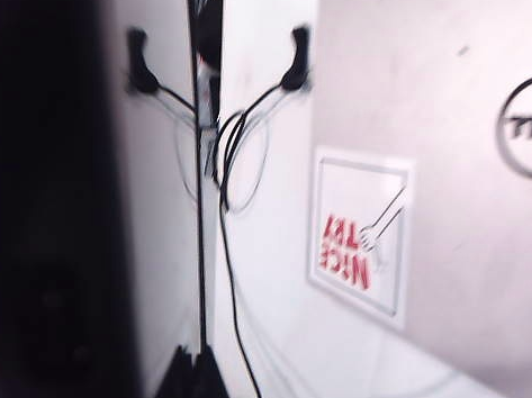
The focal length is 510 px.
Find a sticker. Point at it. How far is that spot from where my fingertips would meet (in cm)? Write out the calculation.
Where the fingertips would meet: at (177, 369), depth ≈ 9.6 cm
Sticker: at (361, 189), depth ≈ 29.8 cm
Forward = object depth - fingertip depth = 29.8 - 9.6 = 20.2 cm
Right of the fingertips ≈ 8.9 cm
Down from the fingertips ≈ -2.6 cm
Distance = √(forward² + right² + down²) = √(20.2² + 8.9² + (-2.6)²) = 22.2 cm
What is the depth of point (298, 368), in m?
0.403
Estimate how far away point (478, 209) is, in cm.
22.5
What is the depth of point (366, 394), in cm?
32.8
